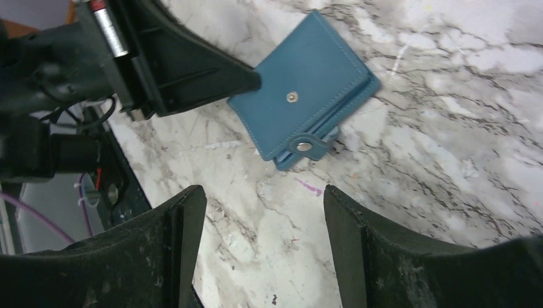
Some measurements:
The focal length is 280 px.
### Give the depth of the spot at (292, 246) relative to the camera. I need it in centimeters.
23

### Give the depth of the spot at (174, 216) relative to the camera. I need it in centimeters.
10

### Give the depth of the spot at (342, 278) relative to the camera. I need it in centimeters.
11

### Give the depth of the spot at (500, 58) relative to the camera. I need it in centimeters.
15

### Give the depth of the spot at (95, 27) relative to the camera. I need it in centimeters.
18

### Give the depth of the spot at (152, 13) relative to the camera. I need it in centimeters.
19

